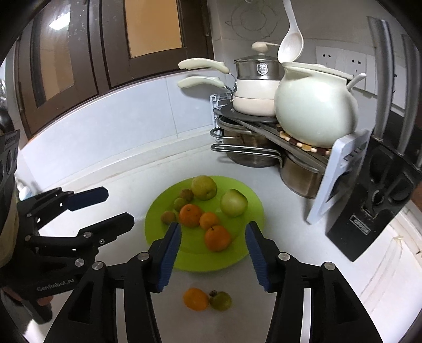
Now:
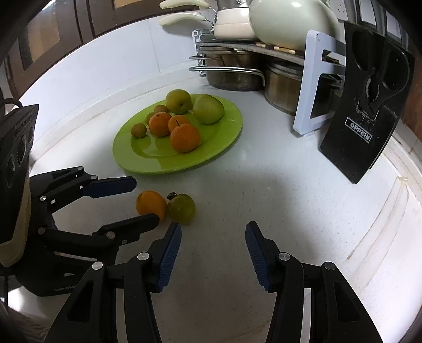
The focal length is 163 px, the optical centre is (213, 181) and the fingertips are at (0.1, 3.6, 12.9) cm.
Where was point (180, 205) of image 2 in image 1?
[221, 301]
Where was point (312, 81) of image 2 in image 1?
[329, 188]
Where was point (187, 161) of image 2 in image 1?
[221, 261]
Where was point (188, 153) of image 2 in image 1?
[221, 252]
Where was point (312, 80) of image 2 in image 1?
[329, 187]
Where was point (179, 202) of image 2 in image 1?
[220, 298]
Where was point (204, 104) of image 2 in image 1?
[230, 200]
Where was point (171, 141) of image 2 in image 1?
[205, 240]
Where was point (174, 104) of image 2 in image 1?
[201, 192]
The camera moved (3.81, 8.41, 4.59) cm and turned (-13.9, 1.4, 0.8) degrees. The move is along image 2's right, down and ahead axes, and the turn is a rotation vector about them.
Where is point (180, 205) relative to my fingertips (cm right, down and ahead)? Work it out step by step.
Match in image 1: (221, 301)
Lens distortion: too large to triangulate
Depth by eye: about 14.9 cm
Right of the camera = (x - centre x) * depth / focal length = (180 - 213) * 14.9 / 163 = -3.0 cm
Down from the camera = (y - centre y) * depth / focal length = (205 - 181) * 14.9 / 163 = 2.2 cm
Offset = (right, down, depth) - fingertips = (-3.0, 2.2, 14.9) - (0.1, 3.6, 12.9) = (-3.1, -1.4, 2.0) cm
Between the fingers? no
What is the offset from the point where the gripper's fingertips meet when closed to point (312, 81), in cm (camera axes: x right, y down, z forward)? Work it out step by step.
Match in image 1: (329, 188)
Lens distortion: too large to triangulate
Depth by eye: about 14.4 cm
Right of the camera: about 12.3 cm
Down from the camera: about -12.3 cm
Offset = (right, down, depth) - fingertips = (12.3, -12.3, 14.4) - (0.1, 3.6, 12.9) = (12.2, -15.9, 1.5) cm
Between the fingers? no
